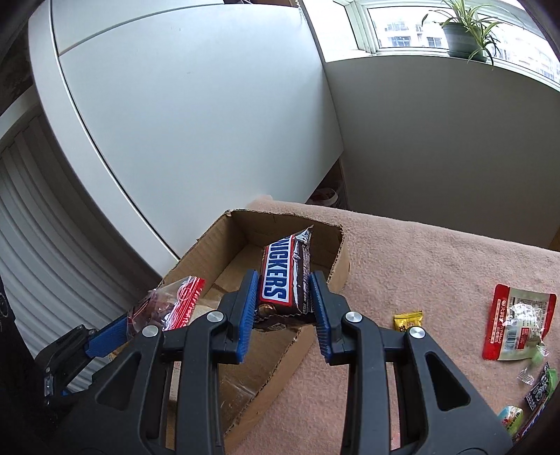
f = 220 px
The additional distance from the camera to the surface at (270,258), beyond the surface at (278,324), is 0.9 in.
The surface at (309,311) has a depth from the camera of 4.0 in.
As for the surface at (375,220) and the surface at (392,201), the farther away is the surface at (392,201).
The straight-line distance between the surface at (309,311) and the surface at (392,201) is 29.7 in.
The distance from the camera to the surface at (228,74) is 12.1 in.
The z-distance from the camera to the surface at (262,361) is 6.9 in.
